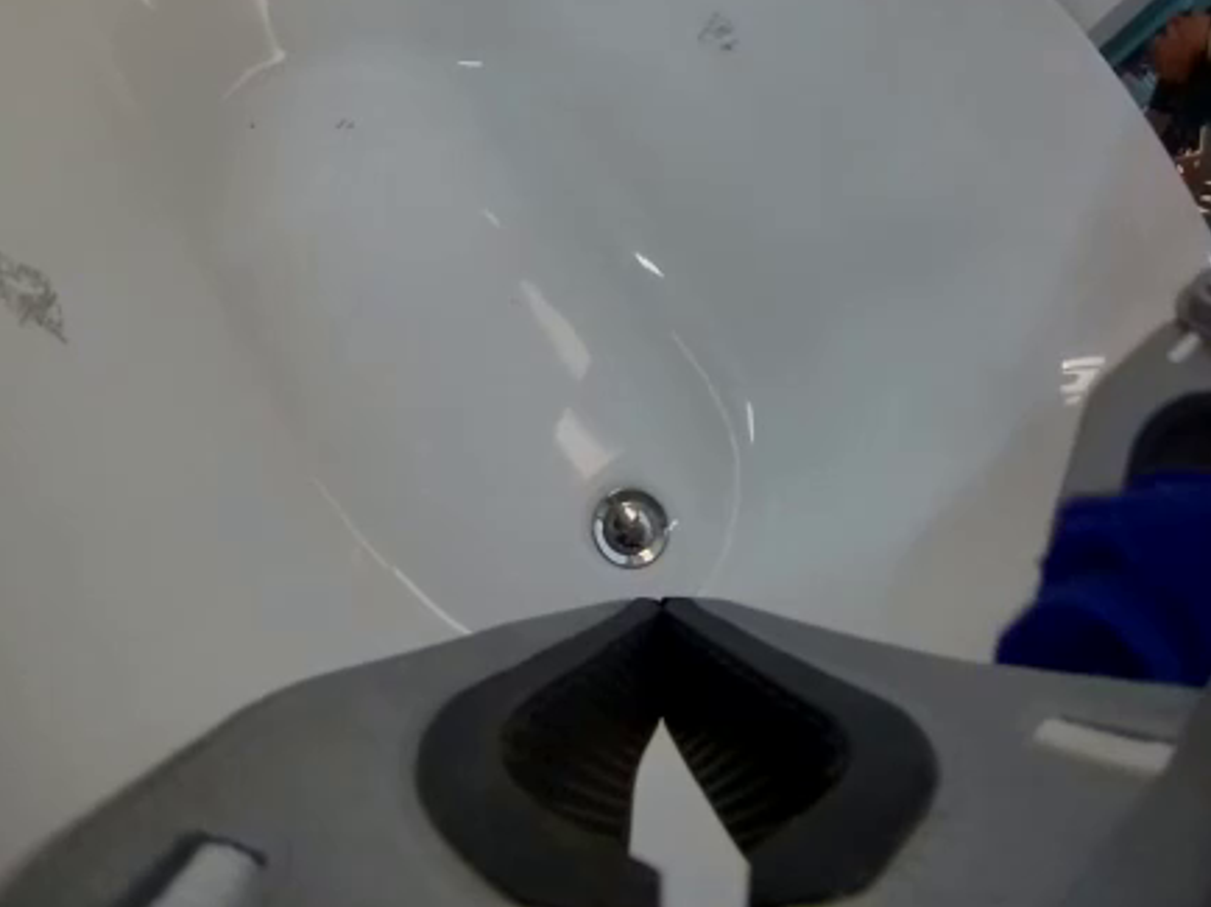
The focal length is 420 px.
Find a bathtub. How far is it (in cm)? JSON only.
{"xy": [327, 249], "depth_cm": 32.8}
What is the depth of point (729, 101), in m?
0.332
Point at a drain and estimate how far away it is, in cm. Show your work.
Position in the image: (632, 523)
Endpoints: (630, 489), (630, 567)
Apparent span = 567 - 489 = 78 px
Actual span ≈ 6.7 cm
Distance from the camera = focal length · actual span / apparent span = 420 · 6.7 / 78 = 36.1 cm
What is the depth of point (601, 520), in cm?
34.2
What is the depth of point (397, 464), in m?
0.310
